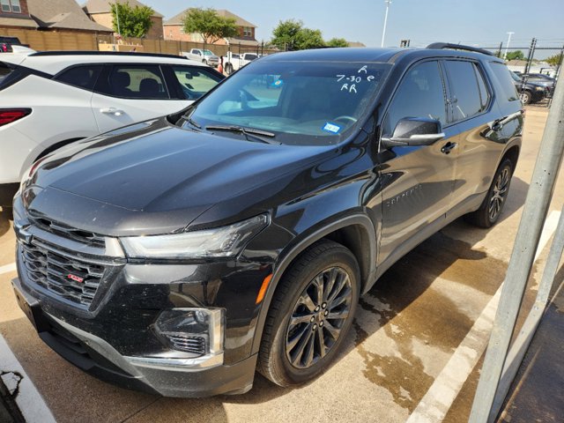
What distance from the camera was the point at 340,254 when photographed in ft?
7.57

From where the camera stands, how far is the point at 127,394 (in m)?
2.31

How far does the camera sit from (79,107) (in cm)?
462

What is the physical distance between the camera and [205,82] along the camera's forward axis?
19.5ft

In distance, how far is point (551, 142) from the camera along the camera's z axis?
1391mm

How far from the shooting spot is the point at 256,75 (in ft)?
11.3

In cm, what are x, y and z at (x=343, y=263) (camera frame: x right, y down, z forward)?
(34, 29, 236)

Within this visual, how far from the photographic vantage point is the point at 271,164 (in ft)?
7.05

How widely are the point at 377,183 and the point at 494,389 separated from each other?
124cm

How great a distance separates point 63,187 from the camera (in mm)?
2066

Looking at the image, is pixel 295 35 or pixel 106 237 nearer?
pixel 106 237

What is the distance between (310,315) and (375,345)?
2.55ft

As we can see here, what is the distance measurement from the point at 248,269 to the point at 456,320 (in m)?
2.05

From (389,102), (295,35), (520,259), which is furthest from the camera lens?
(295,35)

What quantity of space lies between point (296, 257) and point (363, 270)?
70 cm

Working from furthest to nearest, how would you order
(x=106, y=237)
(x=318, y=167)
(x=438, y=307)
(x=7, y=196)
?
1. (x=7, y=196)
2. (x=438, y=307)
3. (x=318, y=167)
4. (x=106, y=237)

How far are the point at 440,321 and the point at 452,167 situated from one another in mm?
1211

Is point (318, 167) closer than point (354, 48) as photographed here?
Yes

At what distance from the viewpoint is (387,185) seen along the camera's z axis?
2.59 m

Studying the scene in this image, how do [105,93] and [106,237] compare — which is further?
[105,93]

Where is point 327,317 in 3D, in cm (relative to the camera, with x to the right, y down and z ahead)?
(26, 61, 240)

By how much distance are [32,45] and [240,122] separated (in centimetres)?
4236

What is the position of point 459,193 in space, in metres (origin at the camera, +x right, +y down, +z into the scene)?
(1.55, -0.16, 3.67)
